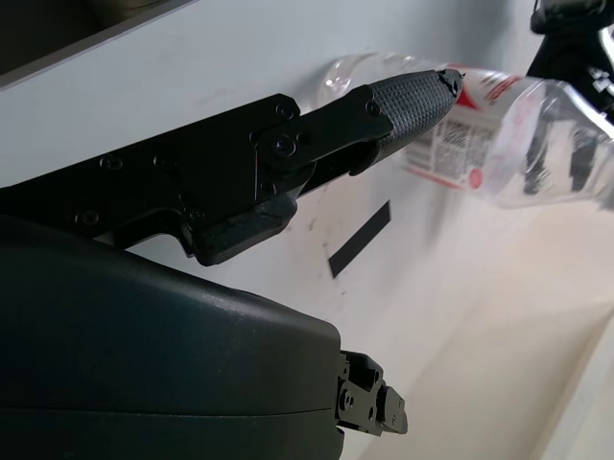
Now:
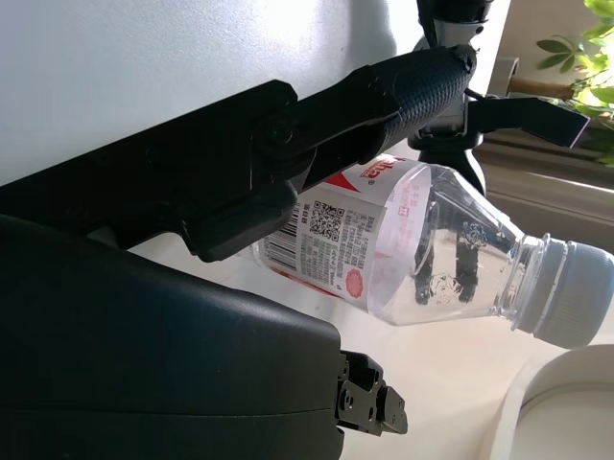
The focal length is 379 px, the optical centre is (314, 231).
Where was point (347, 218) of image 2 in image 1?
[473, 131]
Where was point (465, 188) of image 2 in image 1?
[576, 101]
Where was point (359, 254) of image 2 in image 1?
[480, 157]
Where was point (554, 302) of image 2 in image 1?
out of view
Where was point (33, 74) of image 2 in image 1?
[250, 43]
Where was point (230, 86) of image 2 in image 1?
[367, 18]
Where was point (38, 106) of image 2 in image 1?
[253, 65]
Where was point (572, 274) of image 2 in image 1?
out of view
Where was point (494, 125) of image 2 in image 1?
out of view
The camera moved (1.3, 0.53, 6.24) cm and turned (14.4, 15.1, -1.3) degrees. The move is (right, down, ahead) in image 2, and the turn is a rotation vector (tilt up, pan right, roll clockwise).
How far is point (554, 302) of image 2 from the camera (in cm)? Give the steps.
In image 1: out of view, so can't triangulate
Estimated depth ≈ 10.2 cm
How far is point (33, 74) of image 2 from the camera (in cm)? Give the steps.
In image 1: (250, 43)
Lens distortion: small
Without the rotation = (250, 43) rotated by (-14.4, -15.1, 1.3) degrees = (154, 139)
Parallax in x = 154 - 33 = 121 px
Pixels from centre = 154 - 314 = -160 px
Depth = (focal length × move right - pixels from centre × move ahead) / parallax = (379 × 1.3 - (-160) × 6.24) / 121 = (492.7 - (-998.4)) / 121 = 1491.1 / 121 = 12.3 cm
